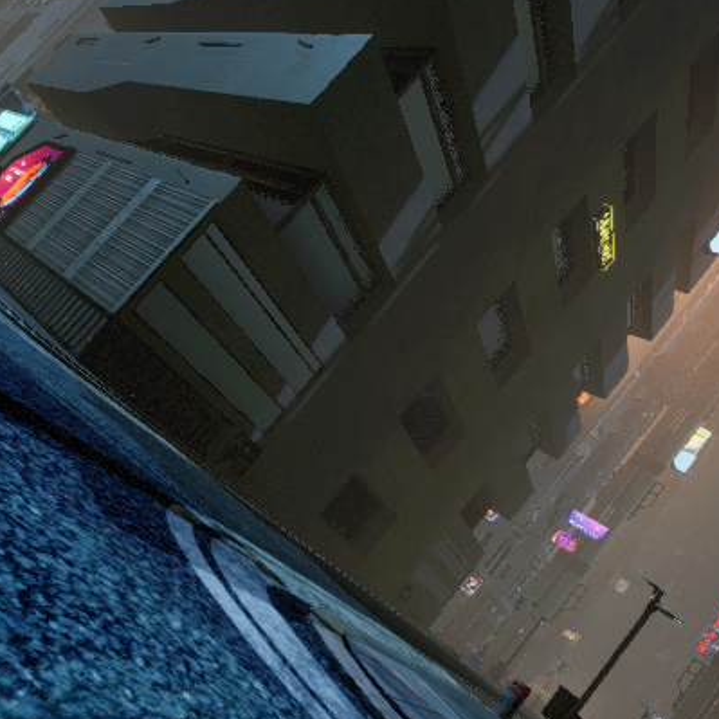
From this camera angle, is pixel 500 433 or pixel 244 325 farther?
pixel 500 433

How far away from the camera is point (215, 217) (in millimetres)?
8517

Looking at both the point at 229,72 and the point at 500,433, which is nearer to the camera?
the point at 229,72

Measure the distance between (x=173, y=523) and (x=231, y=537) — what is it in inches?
47.2

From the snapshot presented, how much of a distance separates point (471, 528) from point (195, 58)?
16.2m

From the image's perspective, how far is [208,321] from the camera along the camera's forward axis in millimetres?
9019

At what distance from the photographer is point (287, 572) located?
4.67 metres

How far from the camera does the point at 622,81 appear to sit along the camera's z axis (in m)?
14.8

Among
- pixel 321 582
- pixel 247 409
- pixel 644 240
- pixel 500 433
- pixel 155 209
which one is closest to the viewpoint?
pixel 321 582

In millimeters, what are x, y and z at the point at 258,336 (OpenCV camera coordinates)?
(-1756, -351, 9911)

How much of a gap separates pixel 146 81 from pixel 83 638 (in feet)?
44.2

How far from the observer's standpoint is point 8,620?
3.08ft

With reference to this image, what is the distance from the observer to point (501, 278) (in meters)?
14.5

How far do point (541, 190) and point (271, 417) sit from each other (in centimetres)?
827

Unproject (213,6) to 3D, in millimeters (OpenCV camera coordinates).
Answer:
(-3417, -7935, 14214)

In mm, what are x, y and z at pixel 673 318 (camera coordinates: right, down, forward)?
(18038, -2077, 35923)

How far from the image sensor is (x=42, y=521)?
1504mm

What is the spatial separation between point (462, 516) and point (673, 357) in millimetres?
28011

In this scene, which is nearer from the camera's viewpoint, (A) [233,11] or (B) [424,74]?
(B) [424,74]

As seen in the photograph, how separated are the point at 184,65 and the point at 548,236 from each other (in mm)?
9140

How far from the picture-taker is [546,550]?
125 ft

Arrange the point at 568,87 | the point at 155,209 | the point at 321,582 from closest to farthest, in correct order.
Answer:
1. the point at 321,582
2. the point at 155,209
3. the point at 568,87

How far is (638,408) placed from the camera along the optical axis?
3966 centimetres
